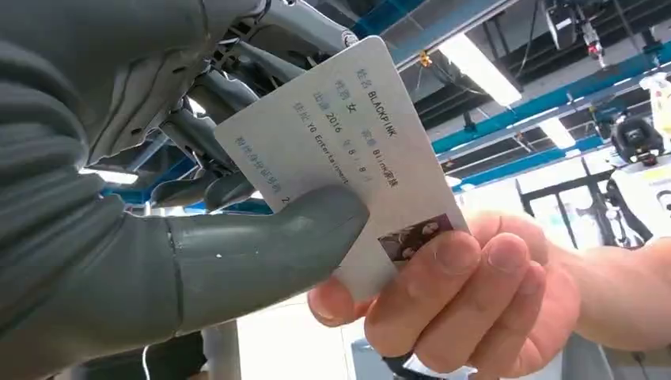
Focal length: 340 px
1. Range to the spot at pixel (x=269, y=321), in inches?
It's roughly 18.9 in from the lens.
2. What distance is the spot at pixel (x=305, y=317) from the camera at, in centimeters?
About 52.8 cm from the camera.
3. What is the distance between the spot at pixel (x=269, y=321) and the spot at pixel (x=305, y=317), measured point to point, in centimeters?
approx 6.7 cm
